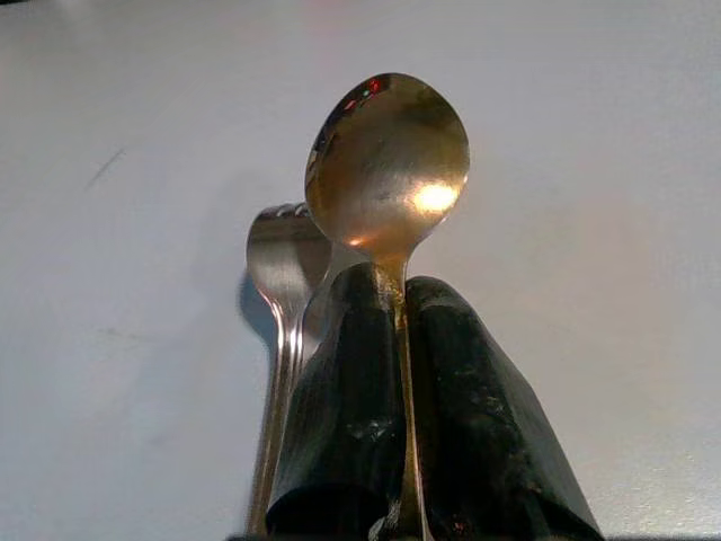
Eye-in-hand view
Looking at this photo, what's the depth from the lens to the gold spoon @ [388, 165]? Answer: Looks like 111 mm.
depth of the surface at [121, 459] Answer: About 118 mm.
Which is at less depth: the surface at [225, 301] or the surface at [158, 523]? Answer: It's the surface at [158, 523].
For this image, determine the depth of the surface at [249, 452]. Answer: I'd estimate 111 mm.
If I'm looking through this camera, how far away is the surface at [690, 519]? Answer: It's 89 mm away.
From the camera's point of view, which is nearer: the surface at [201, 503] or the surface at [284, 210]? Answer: The surface at [201, 503], I think.
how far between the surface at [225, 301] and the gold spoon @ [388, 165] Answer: About 69 mm.
